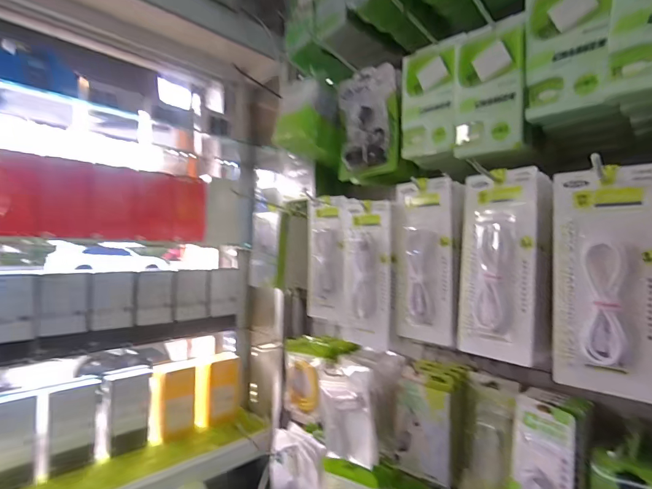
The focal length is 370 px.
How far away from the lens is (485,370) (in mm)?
613

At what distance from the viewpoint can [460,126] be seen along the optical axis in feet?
1.612

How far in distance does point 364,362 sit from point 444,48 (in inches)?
21.65

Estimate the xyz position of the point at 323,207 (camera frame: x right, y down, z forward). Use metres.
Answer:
(-0.005, -0.064, 0.631)

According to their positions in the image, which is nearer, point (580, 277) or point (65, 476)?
point (580, 277)

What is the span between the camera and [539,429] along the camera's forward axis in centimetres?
49.1

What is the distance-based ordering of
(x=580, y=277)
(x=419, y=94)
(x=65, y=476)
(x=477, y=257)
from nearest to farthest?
(x=580, y=277)
(x=477, y=257)
(x=419, y=94)
(x=65, y=476)

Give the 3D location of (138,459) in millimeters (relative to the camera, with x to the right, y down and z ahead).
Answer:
(-436, 500, 851)

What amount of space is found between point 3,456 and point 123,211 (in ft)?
1.739

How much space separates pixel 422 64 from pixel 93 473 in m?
1.028

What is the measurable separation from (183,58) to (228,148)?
0.322 m

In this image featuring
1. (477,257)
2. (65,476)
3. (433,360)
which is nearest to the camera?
(477,257)

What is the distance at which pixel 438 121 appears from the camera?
51.3cm

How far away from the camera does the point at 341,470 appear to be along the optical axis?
2.173 feet

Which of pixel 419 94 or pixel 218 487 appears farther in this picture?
pixel 218 487

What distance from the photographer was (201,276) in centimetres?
98.3

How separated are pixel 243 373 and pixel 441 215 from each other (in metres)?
0.851

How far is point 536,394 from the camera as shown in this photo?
54.2cm

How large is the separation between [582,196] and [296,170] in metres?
0.568

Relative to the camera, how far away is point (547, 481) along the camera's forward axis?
0.471m

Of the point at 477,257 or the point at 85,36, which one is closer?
the point at 477,257

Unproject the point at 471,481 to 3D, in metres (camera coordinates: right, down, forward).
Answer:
(0.227, 0.370, 0.572)

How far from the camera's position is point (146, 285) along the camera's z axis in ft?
2.947
